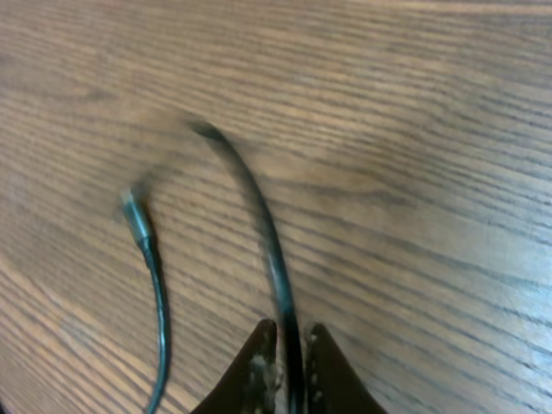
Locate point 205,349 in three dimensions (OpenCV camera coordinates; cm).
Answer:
(-3.3, 6.8, 17.9)

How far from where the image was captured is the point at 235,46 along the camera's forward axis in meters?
0.197

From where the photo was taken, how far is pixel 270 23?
190 millimetres

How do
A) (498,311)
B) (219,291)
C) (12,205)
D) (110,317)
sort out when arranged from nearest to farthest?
(498,311) < (219,291) < (110,317) < (12,205)

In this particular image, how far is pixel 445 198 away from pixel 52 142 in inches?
9.19

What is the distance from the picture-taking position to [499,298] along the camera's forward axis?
0.437 ft

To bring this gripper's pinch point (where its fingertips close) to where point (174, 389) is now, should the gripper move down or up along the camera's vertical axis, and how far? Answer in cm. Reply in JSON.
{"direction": "down", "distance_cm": 5.5}

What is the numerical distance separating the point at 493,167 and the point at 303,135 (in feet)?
0.268

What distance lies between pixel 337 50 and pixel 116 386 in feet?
0.662

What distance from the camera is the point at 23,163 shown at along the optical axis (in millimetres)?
251

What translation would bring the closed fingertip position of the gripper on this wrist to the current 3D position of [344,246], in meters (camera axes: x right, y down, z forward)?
(0.025, -0.017, 0.064)

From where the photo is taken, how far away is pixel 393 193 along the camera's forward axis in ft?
0.505

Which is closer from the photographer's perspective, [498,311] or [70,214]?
[498,311]

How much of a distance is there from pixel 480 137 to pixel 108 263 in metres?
0.194

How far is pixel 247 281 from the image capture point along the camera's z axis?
0.175 meters

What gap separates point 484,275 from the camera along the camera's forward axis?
0.136m

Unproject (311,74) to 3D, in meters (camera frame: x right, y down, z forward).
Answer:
(0.017, -0.063, 0.177)

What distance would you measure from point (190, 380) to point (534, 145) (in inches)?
7.10

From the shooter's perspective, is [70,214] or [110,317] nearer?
[110,317]

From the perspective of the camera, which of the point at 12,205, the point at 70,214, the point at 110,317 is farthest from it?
the point at 12,205

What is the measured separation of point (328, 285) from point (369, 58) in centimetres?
10.3

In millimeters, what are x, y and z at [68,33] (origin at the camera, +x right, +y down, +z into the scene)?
(-136, -114, 252)

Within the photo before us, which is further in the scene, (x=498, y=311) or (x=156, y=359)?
(x=156, y=359)

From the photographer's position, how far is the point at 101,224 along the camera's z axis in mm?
216

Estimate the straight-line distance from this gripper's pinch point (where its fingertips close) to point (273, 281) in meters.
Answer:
0.075

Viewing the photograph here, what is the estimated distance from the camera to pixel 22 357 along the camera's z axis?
22.7cm

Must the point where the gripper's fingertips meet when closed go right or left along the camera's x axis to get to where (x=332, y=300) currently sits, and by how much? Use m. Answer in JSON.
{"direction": "right", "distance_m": 0.020}
